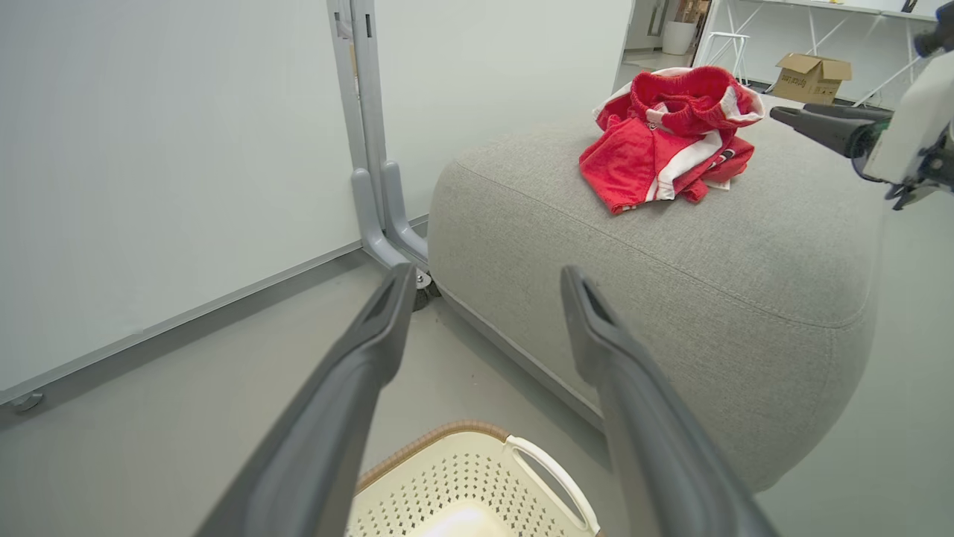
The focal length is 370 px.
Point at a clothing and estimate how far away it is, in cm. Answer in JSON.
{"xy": [663, 141], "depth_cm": 40.0}
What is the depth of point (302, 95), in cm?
59.5
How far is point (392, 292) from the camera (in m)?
0.09
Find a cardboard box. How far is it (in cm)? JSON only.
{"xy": [813, 74], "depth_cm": 256.5}
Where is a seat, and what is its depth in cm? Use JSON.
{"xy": [709, 253], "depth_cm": 35.4}
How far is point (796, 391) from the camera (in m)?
0.31
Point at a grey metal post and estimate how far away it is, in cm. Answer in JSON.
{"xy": [371, 133], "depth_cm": 72.0}
